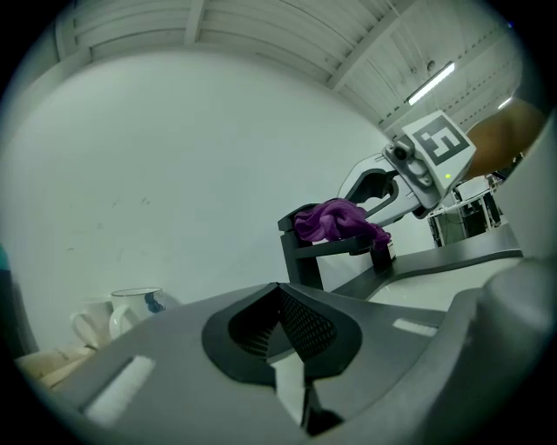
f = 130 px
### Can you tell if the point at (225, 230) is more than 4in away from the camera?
yes

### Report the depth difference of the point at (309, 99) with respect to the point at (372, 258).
Something like 10.5in.

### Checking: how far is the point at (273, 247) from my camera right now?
The point at (273, 247) sits about 10.5in away.

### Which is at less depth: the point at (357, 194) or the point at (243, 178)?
Going with the point at (357, 194).

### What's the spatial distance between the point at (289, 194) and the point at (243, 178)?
I'd say 4.6in.

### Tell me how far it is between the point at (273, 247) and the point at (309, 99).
It comes to 35.0in.

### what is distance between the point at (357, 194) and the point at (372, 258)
Around 11.7in, point to point.

